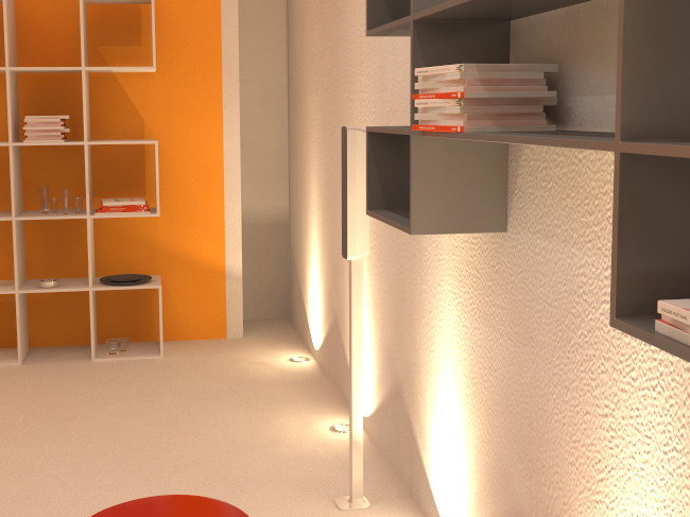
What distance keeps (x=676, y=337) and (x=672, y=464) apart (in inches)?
22.2

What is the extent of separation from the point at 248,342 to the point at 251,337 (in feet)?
0.44

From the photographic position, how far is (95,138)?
5.37 meters

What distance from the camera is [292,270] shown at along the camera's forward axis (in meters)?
5.97

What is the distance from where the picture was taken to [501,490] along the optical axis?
8.33 ft

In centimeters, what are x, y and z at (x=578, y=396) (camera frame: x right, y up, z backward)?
(50, -29, -207)

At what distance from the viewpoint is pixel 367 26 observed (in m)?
2.74

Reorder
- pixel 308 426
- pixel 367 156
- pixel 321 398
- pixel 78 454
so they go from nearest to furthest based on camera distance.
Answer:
1. pixel 367 156
2. pixel 78 454
3. pixel 308 426
4. pixel 321 398

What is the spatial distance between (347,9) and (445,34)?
6.31 ft

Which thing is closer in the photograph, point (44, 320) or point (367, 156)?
point (367, 156)

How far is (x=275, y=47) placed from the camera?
19.7 ft

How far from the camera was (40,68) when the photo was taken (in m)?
4.87

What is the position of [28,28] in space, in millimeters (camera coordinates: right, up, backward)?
(-1798, 1307, -5197)

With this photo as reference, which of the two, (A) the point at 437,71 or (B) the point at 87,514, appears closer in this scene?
(A) the point at 437,71

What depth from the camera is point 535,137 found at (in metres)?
1.60

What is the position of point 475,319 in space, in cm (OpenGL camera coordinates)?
(36, -17, -268)

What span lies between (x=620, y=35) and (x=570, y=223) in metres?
0.80

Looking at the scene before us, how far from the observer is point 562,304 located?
6.98 ft

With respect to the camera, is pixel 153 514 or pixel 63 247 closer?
pixel 153 514

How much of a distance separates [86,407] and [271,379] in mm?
958

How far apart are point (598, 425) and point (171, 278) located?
3929 mm

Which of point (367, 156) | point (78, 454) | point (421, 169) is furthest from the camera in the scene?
point (78, 454)

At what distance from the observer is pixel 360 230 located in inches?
125
